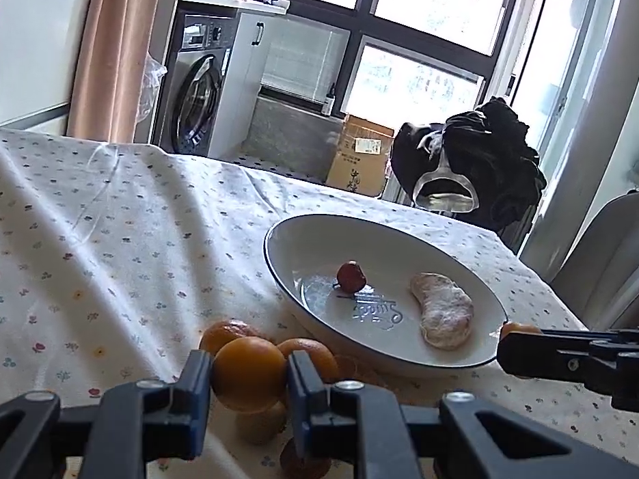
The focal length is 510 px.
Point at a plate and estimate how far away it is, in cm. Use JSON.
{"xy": [372, 324], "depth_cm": 38.4}
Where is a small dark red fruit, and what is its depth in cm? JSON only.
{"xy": [350, 277], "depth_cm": 41.0}
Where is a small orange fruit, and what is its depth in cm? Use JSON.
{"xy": [251, 367], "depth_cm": 13.6}
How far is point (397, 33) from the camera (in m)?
2.665
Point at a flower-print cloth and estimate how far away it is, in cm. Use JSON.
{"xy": [23, 262], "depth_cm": 34.7}
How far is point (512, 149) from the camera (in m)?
1.244
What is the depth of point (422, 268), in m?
0.454
